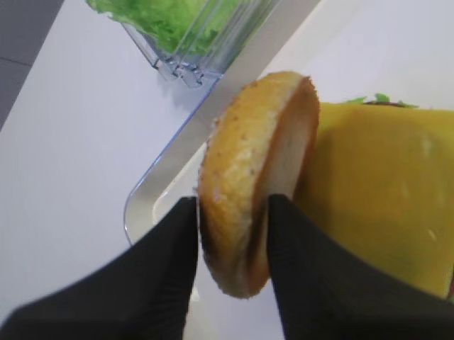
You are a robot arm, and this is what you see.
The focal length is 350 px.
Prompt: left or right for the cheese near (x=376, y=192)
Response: I'm going with right.

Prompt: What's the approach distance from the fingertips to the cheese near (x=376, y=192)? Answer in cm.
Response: 3.2 cm ahead.

